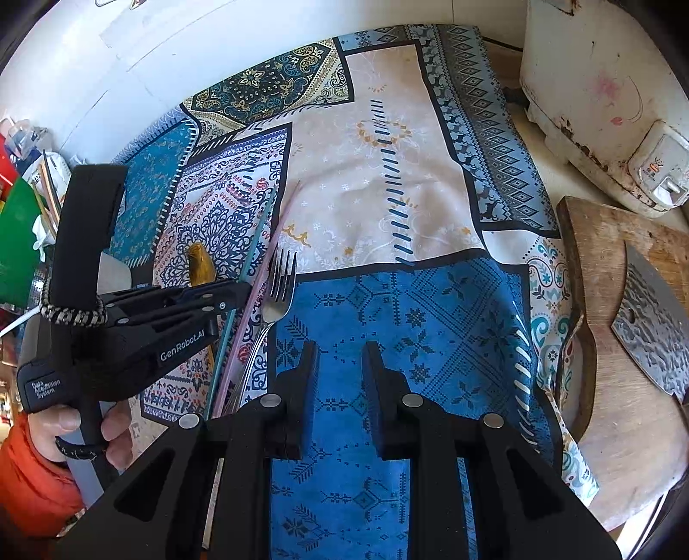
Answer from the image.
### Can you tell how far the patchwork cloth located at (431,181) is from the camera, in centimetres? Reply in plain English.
Approximately 19.7 centimeters.

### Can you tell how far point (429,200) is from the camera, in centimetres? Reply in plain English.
Approximately 19.3 centimeters.

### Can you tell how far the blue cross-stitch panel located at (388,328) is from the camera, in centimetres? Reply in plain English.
Approximately 17.6 centimeters.

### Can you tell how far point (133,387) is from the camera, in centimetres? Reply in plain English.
Approximately 8.5 centimeters.

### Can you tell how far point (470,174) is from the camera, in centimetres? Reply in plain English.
Approximately 18.4 centimeters.

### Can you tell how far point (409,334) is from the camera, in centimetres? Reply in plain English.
Approximately 17.1 centimeters.

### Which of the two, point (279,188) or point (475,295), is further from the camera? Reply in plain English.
Point (279,188) sits farther back.

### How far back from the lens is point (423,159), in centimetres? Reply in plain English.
Approximately 20.6 centimeters.

